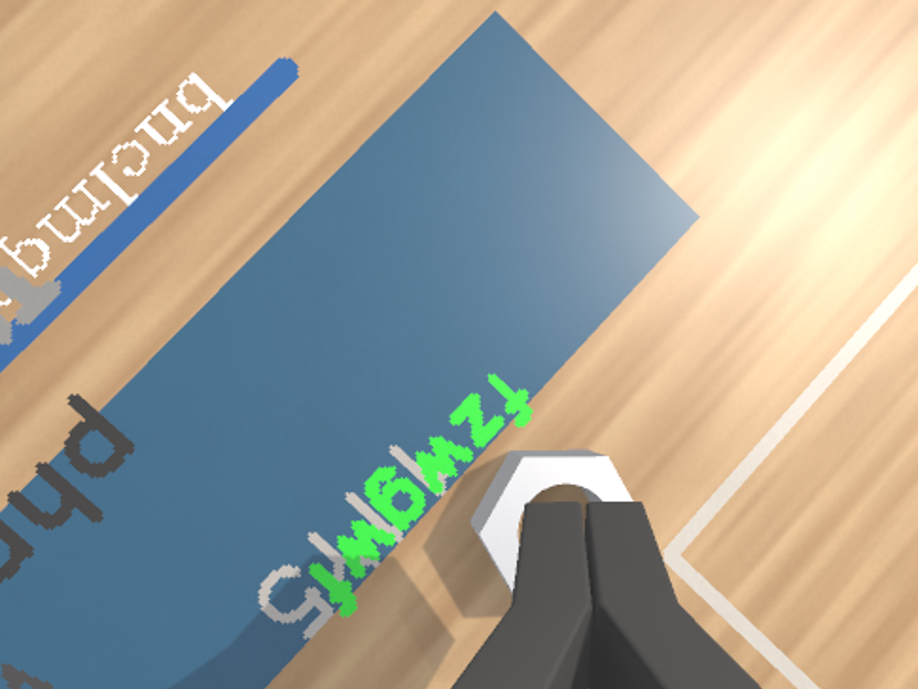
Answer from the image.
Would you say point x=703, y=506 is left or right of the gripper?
right
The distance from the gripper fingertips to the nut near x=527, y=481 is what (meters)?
0.028m
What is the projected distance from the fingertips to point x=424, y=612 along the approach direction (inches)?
0.8in
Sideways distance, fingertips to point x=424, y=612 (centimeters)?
left 2.5cm
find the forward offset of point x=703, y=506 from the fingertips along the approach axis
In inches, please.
1.5in
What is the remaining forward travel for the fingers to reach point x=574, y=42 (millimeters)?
84mm
